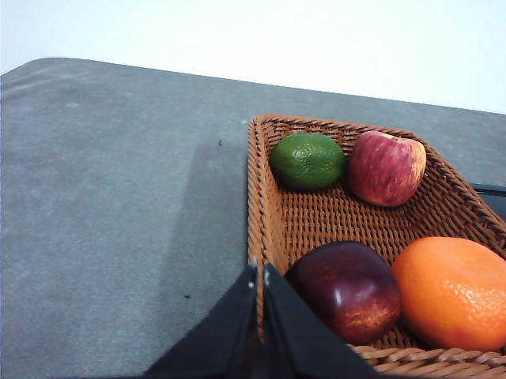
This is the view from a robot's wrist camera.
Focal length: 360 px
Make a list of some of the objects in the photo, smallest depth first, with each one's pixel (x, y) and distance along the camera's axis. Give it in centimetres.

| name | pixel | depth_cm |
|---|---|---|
| red apple | [346, 284] | 19.5 |
| orange fruit | [453, 290] | 20.7 |
| brown wicker basket | [283, 226] | 32.1 |
| red apple | [385, 170] | 33.2 |

